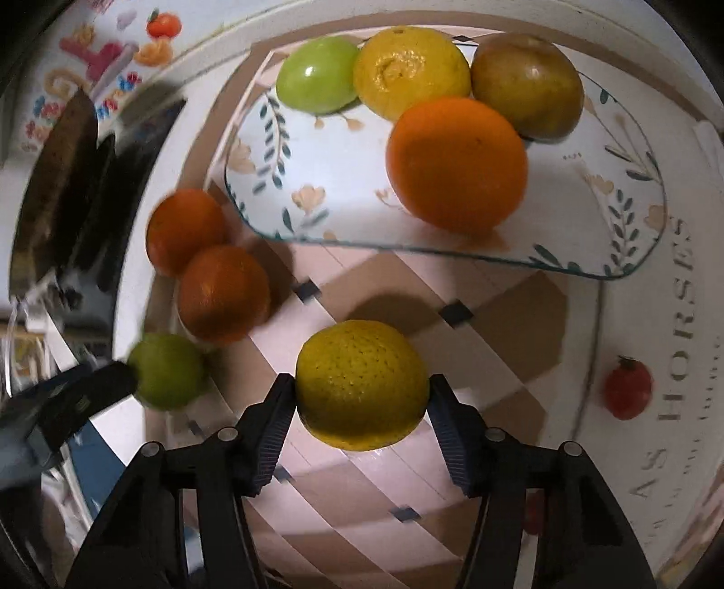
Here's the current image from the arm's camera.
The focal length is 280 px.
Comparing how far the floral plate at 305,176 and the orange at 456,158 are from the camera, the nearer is the orange.
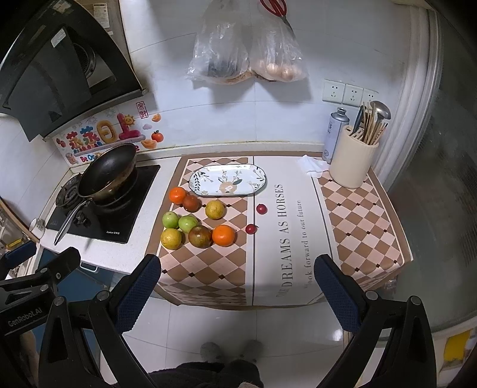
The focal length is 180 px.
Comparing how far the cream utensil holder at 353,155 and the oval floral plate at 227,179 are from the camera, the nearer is the cream utensil holder.
